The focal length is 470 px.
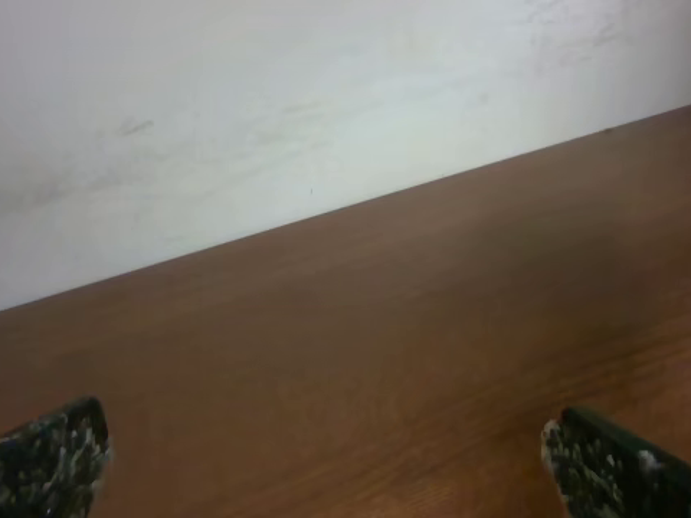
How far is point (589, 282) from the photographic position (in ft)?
1.340

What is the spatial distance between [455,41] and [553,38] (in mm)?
151

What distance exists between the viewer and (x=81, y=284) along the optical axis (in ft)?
1.958

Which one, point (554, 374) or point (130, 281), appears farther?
point (130, 281)

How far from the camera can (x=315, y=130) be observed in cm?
60.4

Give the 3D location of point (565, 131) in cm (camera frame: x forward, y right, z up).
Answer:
(71.3, 33.4, 19.4)

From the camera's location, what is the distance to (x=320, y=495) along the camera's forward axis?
27.9 cm

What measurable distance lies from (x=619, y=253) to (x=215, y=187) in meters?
0.460

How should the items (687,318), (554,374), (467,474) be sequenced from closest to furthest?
(467,474) < (554,374) < (687,318)

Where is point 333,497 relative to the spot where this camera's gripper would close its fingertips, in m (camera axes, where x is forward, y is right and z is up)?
(0.181, -0.005, -0.108)

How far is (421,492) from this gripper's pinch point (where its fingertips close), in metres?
0.205

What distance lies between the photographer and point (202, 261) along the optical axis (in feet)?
1.948

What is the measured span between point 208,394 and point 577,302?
31.2cm

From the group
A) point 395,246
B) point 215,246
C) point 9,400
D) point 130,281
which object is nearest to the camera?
point 9,400

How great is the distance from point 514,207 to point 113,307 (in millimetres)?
483

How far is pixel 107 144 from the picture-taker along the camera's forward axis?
0.541 metres

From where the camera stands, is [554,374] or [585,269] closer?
[554,374]

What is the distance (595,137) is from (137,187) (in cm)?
66.1

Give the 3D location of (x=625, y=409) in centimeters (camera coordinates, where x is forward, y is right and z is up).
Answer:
(29.1, 17.5, -9.4)

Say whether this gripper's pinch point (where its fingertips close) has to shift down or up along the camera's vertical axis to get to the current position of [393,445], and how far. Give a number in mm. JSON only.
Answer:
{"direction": "down", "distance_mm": 86}

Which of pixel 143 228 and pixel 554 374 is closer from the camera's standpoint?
pixel 554 374

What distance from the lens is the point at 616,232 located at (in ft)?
1.540

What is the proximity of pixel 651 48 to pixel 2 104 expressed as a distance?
864 mm

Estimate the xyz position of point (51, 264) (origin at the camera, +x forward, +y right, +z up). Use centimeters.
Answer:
(57.6, -36.8, -0.6)

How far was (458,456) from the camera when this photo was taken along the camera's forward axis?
28.4 centimetres

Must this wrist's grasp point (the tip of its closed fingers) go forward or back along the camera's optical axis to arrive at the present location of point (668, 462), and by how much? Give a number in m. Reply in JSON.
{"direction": "back", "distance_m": 0.025}

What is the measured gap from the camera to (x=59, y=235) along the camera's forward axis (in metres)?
0.565
